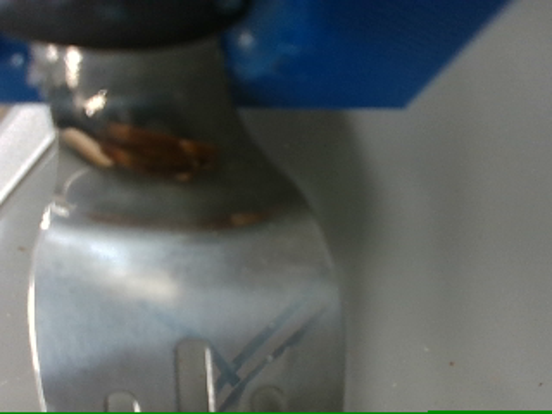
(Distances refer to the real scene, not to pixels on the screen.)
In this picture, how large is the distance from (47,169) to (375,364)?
0.08 metres

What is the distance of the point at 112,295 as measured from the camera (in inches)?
2.96

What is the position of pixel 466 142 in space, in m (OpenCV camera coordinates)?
(0.033, -0.011, 0.095)

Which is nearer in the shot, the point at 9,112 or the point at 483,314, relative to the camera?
the point at 9,112

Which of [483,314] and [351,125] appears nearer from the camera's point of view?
[351,125]

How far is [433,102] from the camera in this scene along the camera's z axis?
0.09 metres

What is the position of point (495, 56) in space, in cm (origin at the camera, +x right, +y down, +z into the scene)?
(3.5, -2.5, 8.8)

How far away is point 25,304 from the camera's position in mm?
106

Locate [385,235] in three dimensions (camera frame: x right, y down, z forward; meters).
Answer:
(0.020, 0.006, 0.103)

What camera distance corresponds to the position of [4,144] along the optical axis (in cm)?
9.1

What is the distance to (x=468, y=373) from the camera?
0.12 m

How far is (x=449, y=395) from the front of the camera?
0.12 metres

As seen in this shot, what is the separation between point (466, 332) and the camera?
0.12 metres

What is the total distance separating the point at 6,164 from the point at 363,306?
0.07 meters

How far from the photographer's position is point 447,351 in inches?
4.66

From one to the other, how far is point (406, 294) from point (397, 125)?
37mm

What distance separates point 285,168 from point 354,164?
13 mm

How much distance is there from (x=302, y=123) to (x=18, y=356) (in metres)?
0.08

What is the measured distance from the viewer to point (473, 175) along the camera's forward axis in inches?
3.85

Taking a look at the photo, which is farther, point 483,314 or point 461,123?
point 483,314
